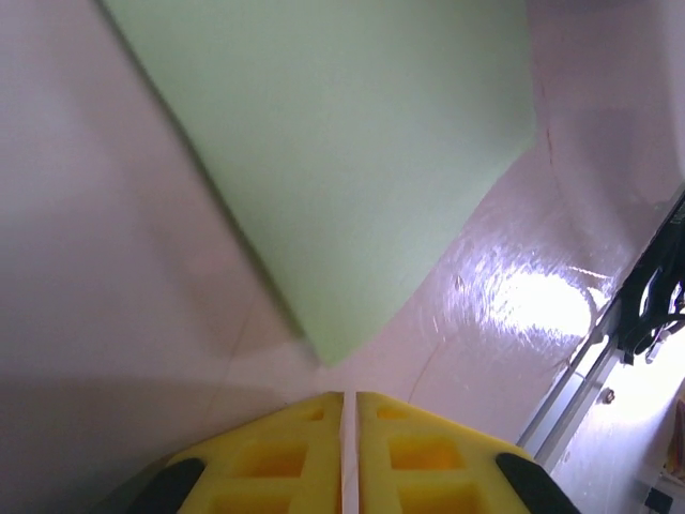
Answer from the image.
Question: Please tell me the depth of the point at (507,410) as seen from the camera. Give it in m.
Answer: About 0.171 m from the camera.

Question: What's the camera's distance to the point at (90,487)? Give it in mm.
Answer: It's roughly 64 mm from the lens.

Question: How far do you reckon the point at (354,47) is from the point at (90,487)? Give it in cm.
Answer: About 8.5 cm apart.

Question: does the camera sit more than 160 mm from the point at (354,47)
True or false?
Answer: false

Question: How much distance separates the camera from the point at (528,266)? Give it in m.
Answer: The point at (528,266) sits about 0.150 m away.

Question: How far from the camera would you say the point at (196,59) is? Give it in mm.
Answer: Roughly 59 mm.

